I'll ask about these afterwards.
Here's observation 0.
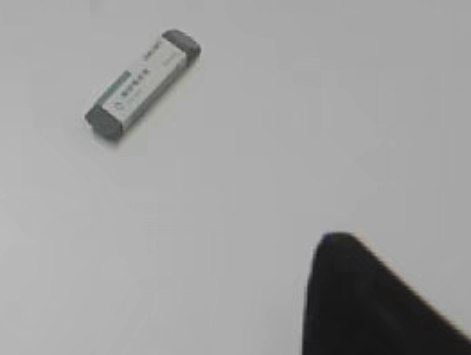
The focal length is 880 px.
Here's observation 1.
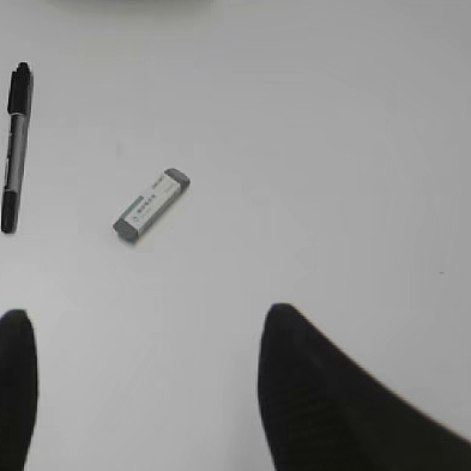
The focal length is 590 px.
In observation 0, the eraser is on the left.
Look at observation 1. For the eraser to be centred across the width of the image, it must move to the right.
